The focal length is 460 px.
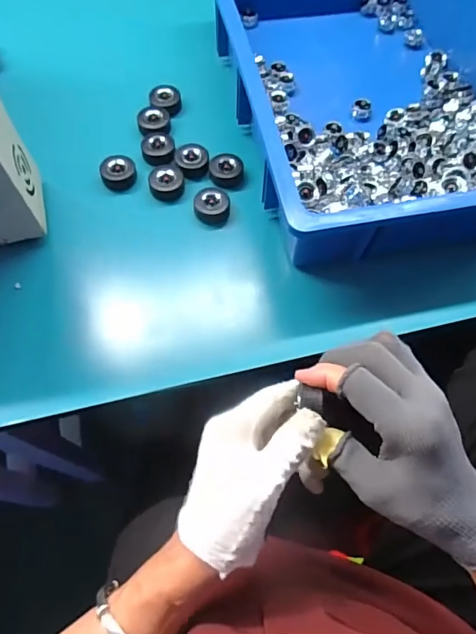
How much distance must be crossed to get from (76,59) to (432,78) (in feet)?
1.563

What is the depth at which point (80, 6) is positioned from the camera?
0.638m

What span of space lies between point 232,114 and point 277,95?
0.056 m

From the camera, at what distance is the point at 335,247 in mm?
443

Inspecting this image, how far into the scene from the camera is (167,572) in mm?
303

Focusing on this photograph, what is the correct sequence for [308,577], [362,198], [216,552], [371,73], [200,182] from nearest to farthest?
[216,552] → [308,577] → [362,198] → [200,182] → [371,73]

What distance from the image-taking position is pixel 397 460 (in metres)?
0.292

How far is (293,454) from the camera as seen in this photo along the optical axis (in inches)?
11.94

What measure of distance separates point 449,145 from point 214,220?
0.270 meters

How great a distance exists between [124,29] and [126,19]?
0.044 ft

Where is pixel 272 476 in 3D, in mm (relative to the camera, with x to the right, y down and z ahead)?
(22, 102, 298)

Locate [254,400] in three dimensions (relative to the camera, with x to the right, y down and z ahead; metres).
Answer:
(0.012, 0.060, 0.339)

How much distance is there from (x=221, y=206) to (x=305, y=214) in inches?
5.01

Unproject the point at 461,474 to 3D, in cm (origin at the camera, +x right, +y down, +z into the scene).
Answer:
(14.0, 9.9, 29.1)

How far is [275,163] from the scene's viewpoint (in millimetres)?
403

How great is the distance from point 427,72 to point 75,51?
47.3cm

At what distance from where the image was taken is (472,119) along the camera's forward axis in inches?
20.83

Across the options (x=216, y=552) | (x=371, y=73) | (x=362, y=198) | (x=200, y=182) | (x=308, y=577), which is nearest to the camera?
(x=216, y=552)

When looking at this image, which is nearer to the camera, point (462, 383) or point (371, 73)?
point (462, 383)

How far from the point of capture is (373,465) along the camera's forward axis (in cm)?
30.1

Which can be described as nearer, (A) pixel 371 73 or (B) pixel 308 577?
(B) pixel 308 577

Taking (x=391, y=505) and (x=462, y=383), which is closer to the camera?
(x=391, y=505)

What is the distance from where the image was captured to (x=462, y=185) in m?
0.435
